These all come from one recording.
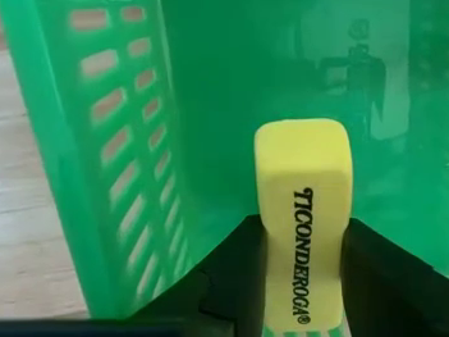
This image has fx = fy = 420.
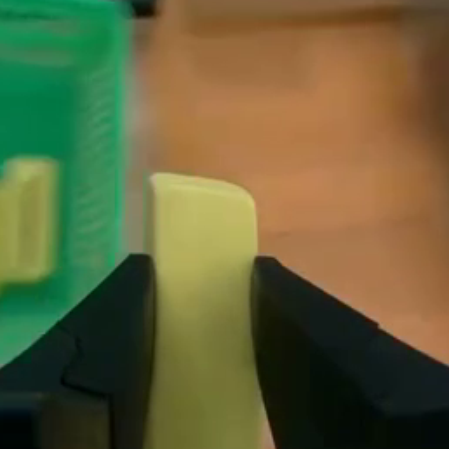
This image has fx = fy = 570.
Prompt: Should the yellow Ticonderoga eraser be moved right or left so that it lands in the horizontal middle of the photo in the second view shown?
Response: right

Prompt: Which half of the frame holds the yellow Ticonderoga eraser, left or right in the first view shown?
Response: right

